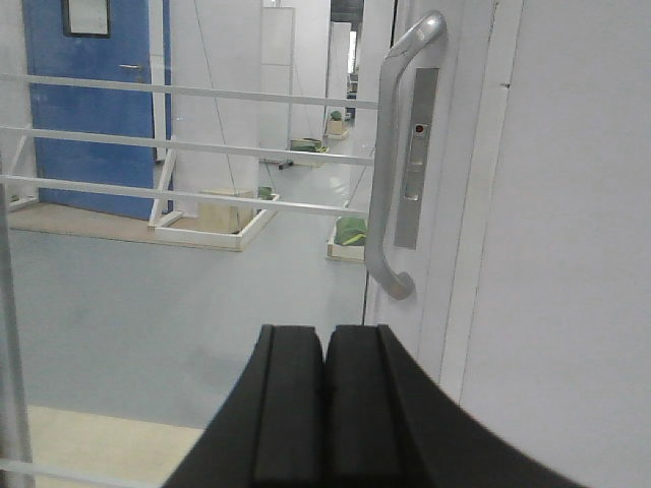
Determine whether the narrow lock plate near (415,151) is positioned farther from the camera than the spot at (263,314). no
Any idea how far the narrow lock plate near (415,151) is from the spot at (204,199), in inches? 10.3 in
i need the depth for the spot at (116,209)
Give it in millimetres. 652 mm
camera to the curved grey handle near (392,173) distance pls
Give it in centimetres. 54.5 cm
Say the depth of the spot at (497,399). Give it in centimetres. 64.4 cm
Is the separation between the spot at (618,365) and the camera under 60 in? yes
